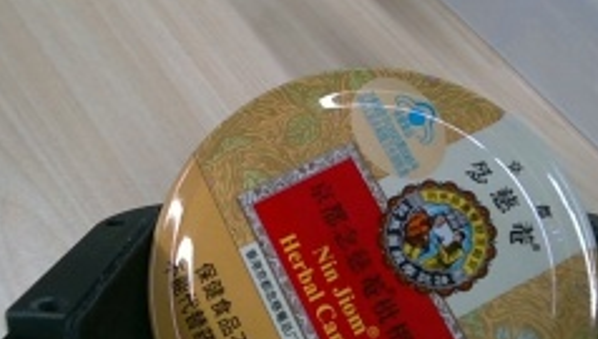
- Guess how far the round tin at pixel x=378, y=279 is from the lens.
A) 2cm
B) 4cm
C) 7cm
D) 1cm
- C
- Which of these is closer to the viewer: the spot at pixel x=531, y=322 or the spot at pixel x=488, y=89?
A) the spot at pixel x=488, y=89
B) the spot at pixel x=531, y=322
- B
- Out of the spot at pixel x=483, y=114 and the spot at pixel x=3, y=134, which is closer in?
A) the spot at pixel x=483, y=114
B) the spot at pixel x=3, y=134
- A
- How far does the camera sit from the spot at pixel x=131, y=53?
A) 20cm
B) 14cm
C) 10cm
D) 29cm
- A
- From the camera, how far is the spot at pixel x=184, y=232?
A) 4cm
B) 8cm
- B
